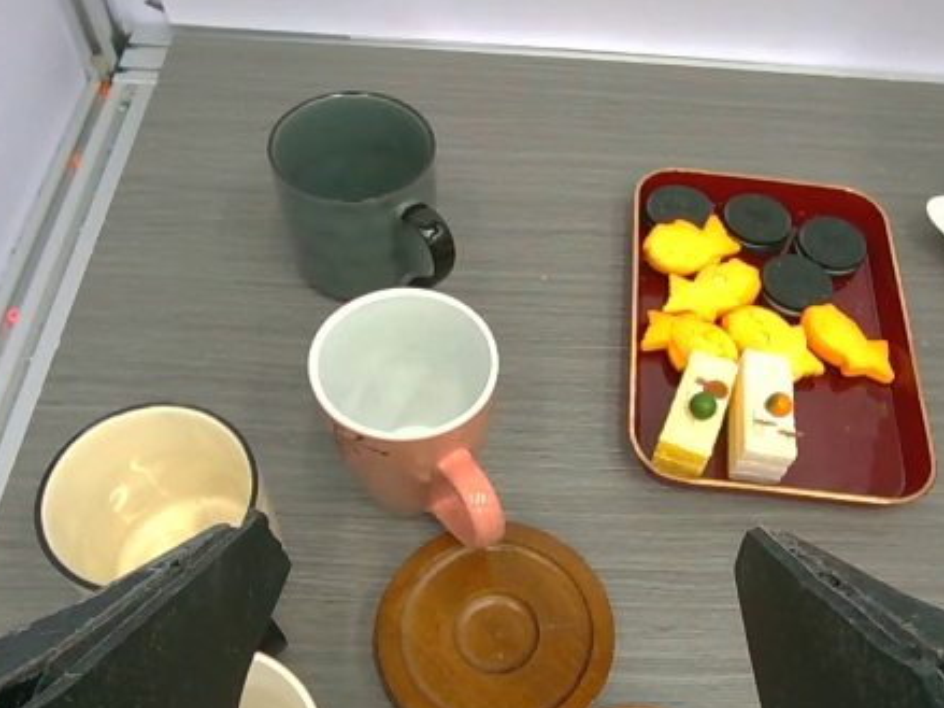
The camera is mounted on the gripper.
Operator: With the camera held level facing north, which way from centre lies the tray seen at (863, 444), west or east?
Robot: East
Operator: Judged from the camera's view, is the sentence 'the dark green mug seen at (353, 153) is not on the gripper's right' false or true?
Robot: True
